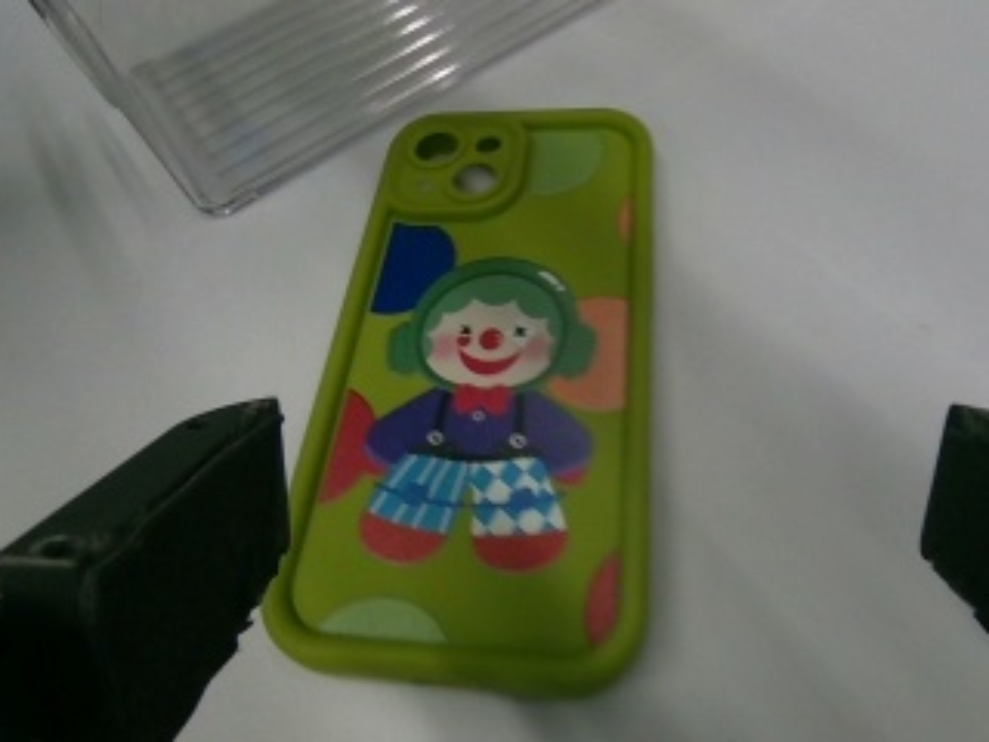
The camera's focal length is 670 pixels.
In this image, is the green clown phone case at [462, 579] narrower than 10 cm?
Yes
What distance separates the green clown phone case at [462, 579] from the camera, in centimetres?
13.0 cm
